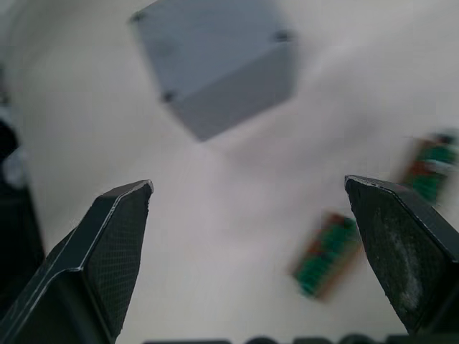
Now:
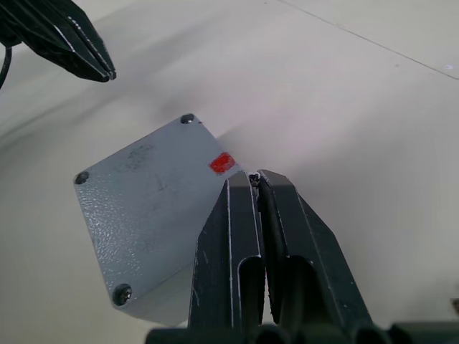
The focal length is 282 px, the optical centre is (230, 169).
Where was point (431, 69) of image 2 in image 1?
out of view
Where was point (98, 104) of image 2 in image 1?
out of view
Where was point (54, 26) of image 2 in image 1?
out of view
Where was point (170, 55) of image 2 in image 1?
out of view
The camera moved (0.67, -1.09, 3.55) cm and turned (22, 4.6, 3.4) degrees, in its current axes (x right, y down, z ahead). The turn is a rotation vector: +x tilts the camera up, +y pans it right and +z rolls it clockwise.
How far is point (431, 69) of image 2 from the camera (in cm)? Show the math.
Same point in image 1: out of view, so can't triangulate
Depth ≈ 21.7 cm
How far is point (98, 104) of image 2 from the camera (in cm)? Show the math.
Same point in image 1: out of view, so can't triangulate
Depth ≈ 26.4 cm
